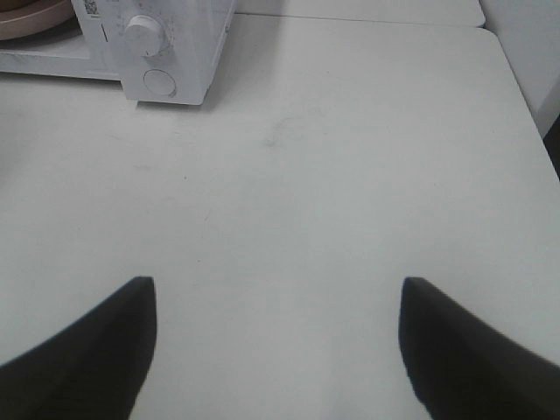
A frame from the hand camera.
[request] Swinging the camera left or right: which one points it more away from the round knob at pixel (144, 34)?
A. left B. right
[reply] B. right
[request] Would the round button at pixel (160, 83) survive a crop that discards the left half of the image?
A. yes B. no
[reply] B. no
